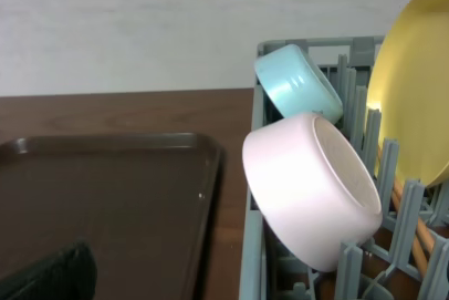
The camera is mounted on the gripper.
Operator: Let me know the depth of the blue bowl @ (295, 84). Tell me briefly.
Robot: About 0.365 metres from the camera.
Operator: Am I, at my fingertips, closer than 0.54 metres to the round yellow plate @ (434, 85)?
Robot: Yep
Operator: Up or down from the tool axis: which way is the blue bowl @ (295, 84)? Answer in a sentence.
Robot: Move down.
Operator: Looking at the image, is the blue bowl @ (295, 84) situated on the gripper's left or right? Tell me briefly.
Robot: Right, judging by the image.
